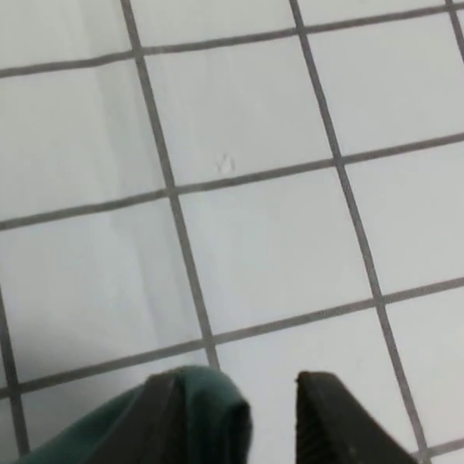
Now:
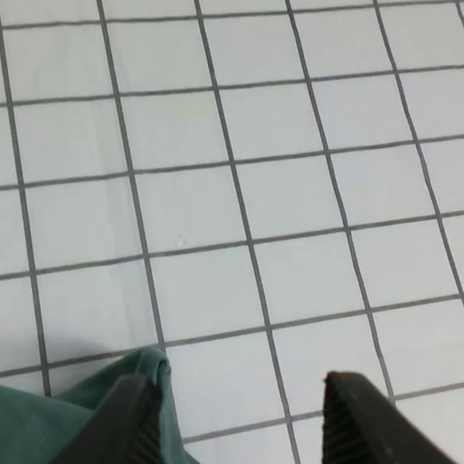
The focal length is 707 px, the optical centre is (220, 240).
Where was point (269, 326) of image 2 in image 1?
[381, 299]
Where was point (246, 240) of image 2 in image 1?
[332, 159]
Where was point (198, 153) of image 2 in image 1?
[247, 21]
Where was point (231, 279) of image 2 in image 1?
[314, 223]
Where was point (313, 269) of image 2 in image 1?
[444, 199]
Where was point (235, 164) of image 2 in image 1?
[306, 33]
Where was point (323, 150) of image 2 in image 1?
[446, 5]
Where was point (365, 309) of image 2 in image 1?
out of view
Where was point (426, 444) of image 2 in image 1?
on the gripper
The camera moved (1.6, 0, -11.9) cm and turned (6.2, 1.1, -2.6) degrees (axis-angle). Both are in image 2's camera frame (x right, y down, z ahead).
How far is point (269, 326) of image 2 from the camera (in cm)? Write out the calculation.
Match in image 1: (381, 299)
Lens distortion: small
With the camera's turn undone = (381, 299) rotated by (-6.2, -1.1, 2.6) degrees = (365, 384)
Disparity in x = 365 - 269 = 96 px
Pixels from centre = 365 - 220 = 145 px
Depth = (focal length * move right - pixels from centre * move ahead) / disparity = (707 * 1.6 - 145 * (-11.9)) / 96 = (1131.2 - (-1725.5)) / 96 = 2856.7 / 96 = 29.8 cm
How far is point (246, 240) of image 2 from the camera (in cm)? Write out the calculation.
Match in image 1: (332, 159)
Lens distortion: small
With the camera's turn undone = (332, 159) rotated by (-6.2, -1.1, 2.6) degrees = (319, 241)
Disparity in x = 319 - 246 = 73 px
Pixels from centre = 319 - 220 = 99 px
Depth = (focal length * move right - pixels from centre * move ahead) / disparity = (707 * 1.6 - 99 * (-11.9)) / 73 = (1131.2 - (-1178.1)) / 73 = 2309.3 / 73 = 31.6 cm
